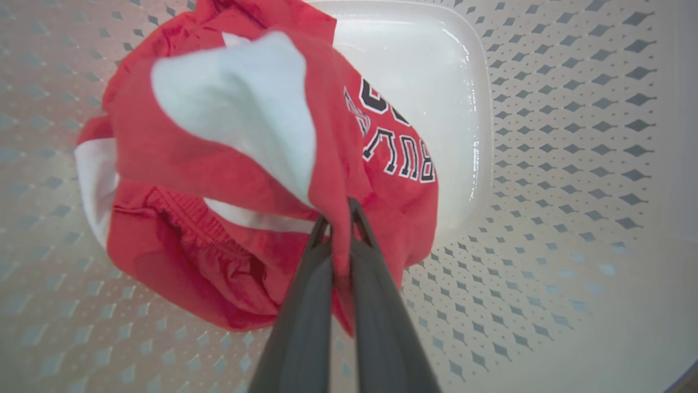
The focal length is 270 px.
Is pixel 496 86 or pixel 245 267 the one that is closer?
pixel 245 267

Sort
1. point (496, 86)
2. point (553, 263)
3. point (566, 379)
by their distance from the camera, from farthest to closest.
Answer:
point (496, 86) > point (553, 263) > point (566, 379)

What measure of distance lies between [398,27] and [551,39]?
9.7 cm

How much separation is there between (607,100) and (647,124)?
0.022 m

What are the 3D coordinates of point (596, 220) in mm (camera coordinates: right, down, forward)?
(136, 18, 142)

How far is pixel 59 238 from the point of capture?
0.348ft

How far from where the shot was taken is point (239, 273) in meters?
0.152

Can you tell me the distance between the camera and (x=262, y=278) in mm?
156

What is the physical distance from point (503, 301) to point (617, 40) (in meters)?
0.145

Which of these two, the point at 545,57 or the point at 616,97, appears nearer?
the point at 616,97

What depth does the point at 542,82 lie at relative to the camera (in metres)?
0.163

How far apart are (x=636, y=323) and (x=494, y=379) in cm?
6.8

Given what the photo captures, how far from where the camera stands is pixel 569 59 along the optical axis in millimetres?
145

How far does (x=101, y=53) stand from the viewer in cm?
12.9

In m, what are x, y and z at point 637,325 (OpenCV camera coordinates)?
(0.128, 0.061, 0.110)

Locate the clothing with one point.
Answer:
(218,179)

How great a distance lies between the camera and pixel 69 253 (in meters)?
0.109

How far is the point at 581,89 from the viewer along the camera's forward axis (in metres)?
0.144
